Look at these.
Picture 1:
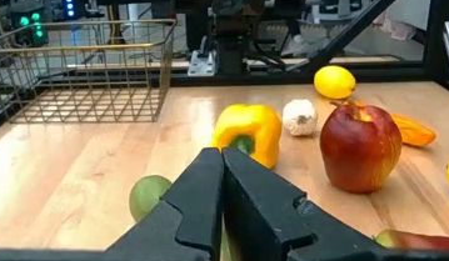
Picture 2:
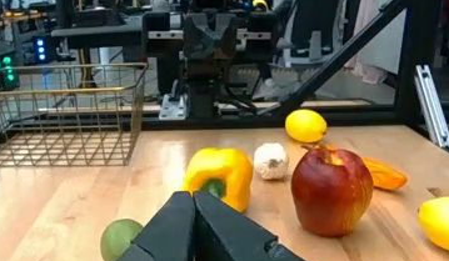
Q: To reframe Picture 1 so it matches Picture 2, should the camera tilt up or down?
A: up
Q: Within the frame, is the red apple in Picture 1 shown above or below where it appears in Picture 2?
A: above
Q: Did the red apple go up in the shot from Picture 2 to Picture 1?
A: yes
